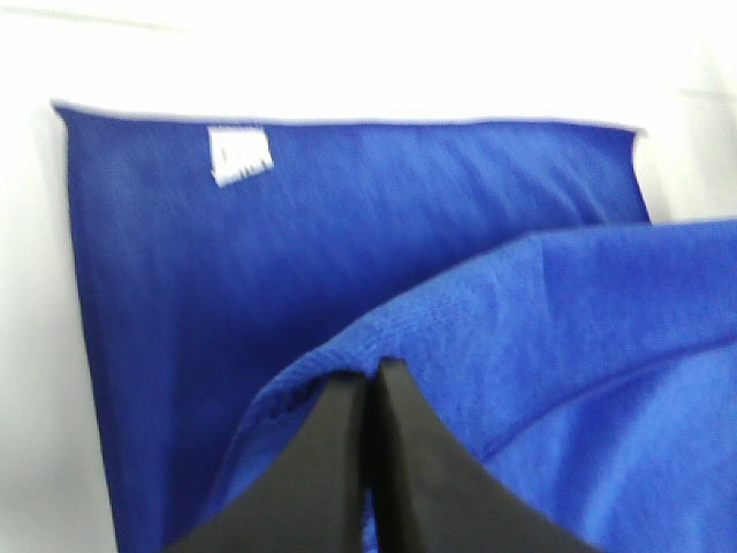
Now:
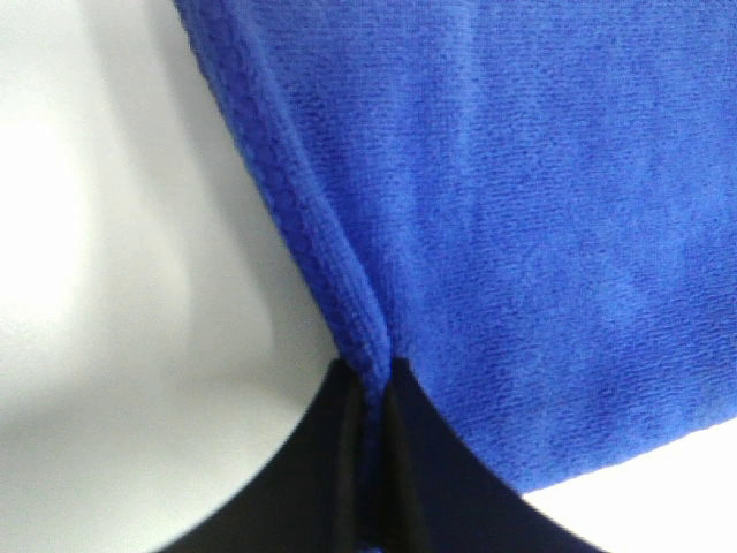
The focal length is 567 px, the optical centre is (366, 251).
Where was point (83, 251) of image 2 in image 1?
out of view
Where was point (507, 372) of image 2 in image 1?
out of view
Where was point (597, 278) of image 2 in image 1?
out of view
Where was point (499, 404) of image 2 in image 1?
out of view
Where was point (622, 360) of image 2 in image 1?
out of view
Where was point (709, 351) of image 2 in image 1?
out of view
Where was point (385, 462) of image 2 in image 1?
on the gripper
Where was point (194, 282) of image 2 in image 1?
out of view
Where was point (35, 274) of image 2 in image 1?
out of view
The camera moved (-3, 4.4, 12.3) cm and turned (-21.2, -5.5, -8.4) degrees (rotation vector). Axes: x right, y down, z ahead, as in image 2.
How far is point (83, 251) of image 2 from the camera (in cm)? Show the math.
Match in image 1: out of view, so can't triangulate
Depth ≈ 11.2 cm
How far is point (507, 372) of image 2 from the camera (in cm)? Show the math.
Match in image 1: out of view, so can't triangulate
Depth ≈ 13.9 cm
